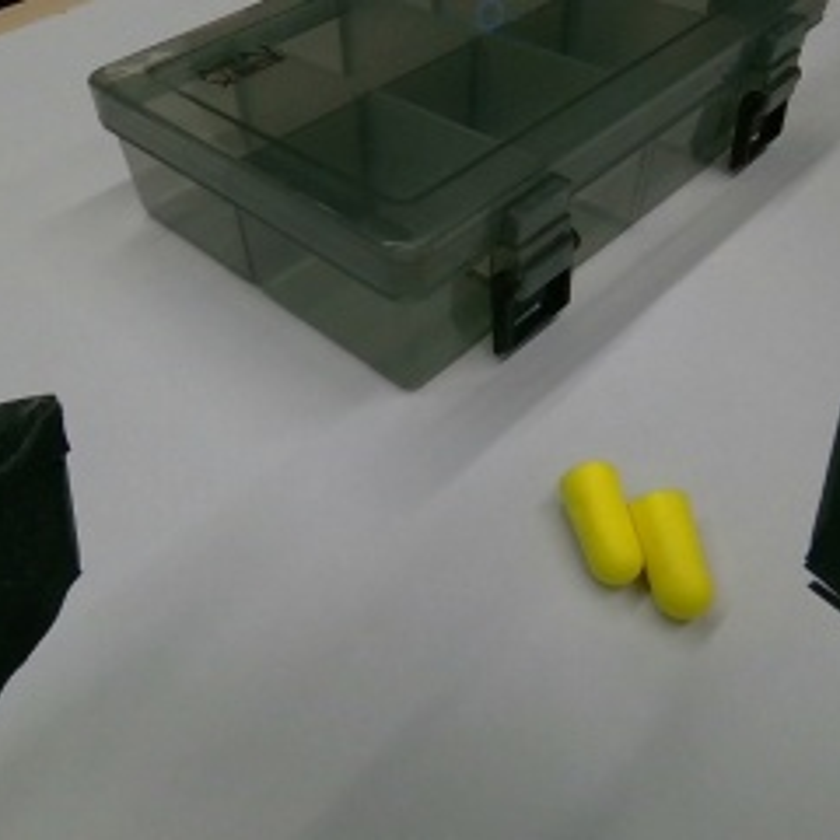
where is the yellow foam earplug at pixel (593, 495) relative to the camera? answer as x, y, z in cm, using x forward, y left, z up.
(15.5, -4.2, -1.5)
